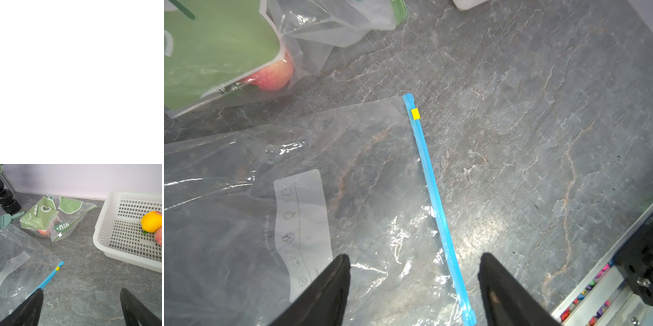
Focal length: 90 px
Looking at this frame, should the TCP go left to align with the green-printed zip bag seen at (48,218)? yes
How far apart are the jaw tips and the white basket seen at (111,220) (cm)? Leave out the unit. 36.0
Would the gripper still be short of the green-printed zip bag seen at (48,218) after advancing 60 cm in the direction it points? no
